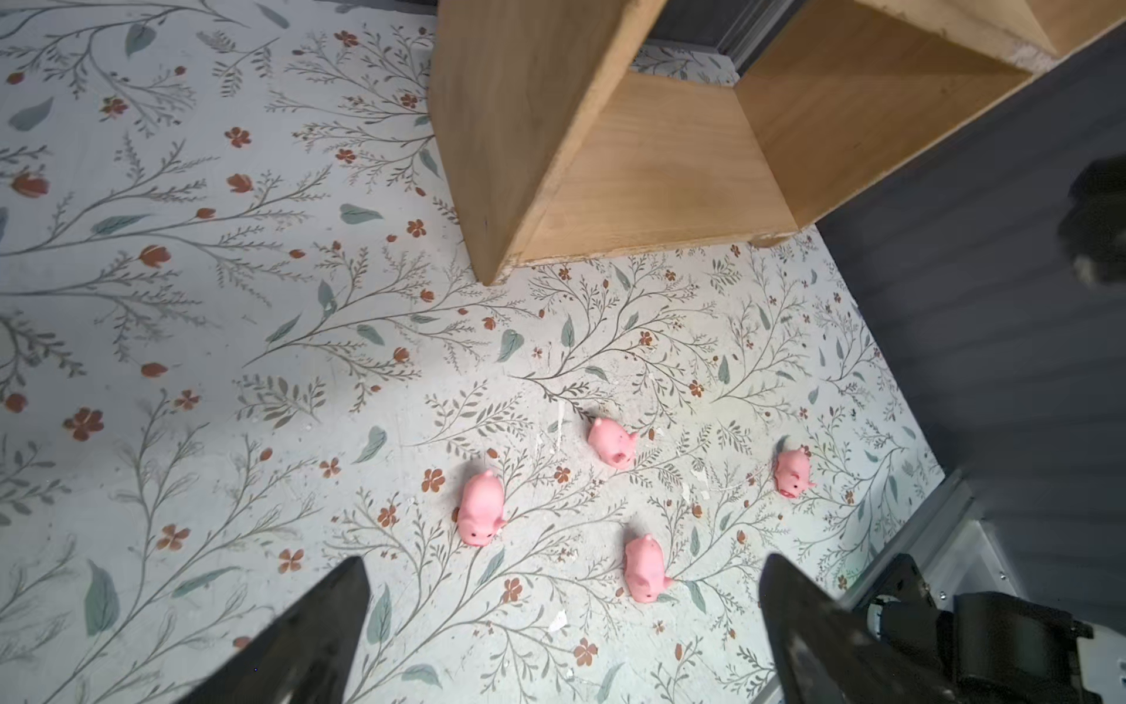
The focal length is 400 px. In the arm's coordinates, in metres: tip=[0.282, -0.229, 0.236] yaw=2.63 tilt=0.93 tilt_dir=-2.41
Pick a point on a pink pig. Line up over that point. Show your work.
Pink pig: pixel (482, 497)
Where the gripper would land: (436, 547)
Error right in the picture ≈ 0.025 m
Error up in the picture ≈ 0.030 m
Picture right, in the arm's axes = (cos(yaw), sin(yaw)) = (cos(2.63), sin(2.63)) = (-0.872, 0.490)
Picture up, in the arm's axes = (-sin(yaw), cos(yaw)) = (-0.490, -0.872)
Move = error right × picture right + error up × picture up = 0.025 × (-0.872, 0.490) + 0.030 × (-0.490, -0.872) = (-0.036, -0.014) m
New position = tip + move = (0.282, -0.229) + (-0.036, -0.014) = (0.246, -0.243) m
Length of the move = √((-0.036)² + (-0.014)²) = 0.039 m
Lined up before the move (within 0.02 m)? 0.039 ≥ 0.02, so no
